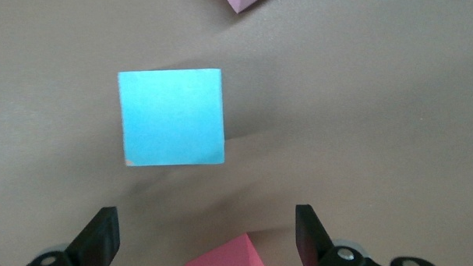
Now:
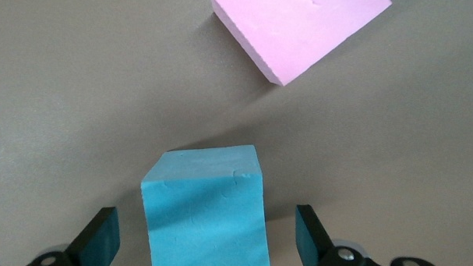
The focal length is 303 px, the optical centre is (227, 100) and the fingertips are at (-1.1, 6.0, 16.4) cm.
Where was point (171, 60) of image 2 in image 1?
out of view
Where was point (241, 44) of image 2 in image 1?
out of view
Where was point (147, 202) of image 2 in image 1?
[122, 89]
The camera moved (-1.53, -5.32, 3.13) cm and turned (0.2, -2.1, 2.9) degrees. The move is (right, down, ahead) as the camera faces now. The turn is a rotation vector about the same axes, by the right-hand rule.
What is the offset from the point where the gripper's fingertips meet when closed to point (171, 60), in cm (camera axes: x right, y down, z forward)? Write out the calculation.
In image 1: out of view, so can't triangulate
Depth by eye ≈ 19.9 cm
Right of the camera = (x − centre x) × depth ÷ focal length = (171 − 227) × 19.9 ÷ 303 = -3.7 cm
Down from the camera = (y − centre y) × depth ÷ focal length = (60 − 100) × 19.9 ÷ 303 = -2.6 cm
From the fingertips = (right, down, depth) − fingertips = (-3.7, -2.6, 19.9) − (-1.1, 6.0, 16.4) = (-2.6, -8.6, 3.5) cm
Between the fingers? no
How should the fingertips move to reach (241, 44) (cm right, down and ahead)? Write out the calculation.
In image 1: out of view, so can't triangulate
Depth by eye ≈ 18.4 cm
Right of the camera = (x − centre x) × depth ÷ focal length = (241 − 227) × 18.4 ÷ 303 = 0.9 cm
Down from the camera = (y − centre y) × depth ÷ focal length = (44 − 100) × 18.4 ÷ 303 = -3.4 cm
From the fingertips = (right, down, depth) − fingertips = (0.9, -3.4, 18.4) − (-1.1, 6.0, 16.4) = (2.0, -9.4, 2.0) cm
Between the fingers? no
